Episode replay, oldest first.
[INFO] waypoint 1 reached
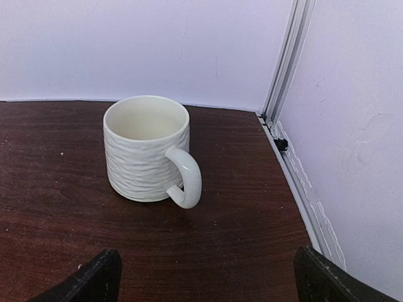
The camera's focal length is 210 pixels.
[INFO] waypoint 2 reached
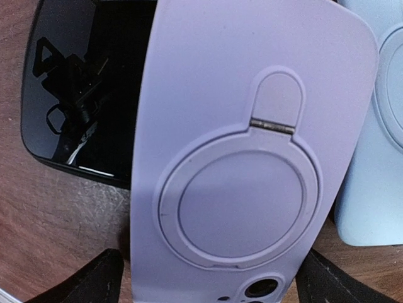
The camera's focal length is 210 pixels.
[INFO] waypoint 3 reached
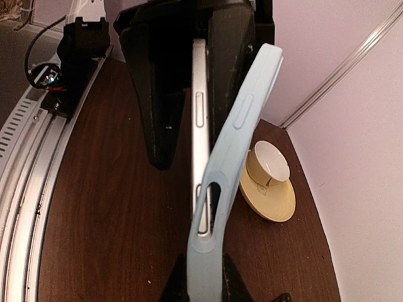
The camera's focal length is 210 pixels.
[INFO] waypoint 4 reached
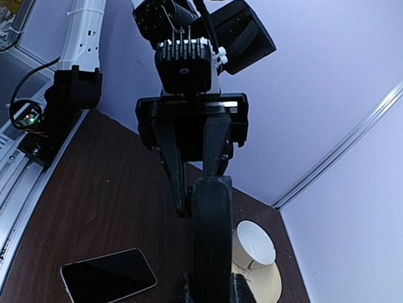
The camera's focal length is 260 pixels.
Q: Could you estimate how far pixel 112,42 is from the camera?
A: Around 56.1 cm
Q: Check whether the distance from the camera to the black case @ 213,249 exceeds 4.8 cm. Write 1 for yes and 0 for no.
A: 1
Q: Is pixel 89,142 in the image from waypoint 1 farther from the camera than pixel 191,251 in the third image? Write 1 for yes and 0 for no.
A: 1
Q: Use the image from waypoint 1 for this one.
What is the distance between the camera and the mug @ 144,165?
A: Around 19.5 cm
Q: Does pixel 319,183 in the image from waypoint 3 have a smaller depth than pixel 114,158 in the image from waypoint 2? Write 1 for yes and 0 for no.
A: 0
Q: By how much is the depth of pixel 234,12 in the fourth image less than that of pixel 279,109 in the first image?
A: 20.3 cm
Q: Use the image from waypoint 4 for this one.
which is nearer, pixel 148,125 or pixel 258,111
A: Pixel 148,125
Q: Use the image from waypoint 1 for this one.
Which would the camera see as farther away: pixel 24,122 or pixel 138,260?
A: Pixel 24,122
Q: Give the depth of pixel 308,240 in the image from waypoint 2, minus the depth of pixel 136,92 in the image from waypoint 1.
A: -34.1 cm
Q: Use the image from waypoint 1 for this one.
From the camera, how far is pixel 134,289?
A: Around 15.4 cm
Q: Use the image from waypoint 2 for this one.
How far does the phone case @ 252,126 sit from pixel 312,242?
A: Around 5.7 cm
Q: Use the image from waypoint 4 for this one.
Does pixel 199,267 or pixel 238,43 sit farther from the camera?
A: Pixel 238,43
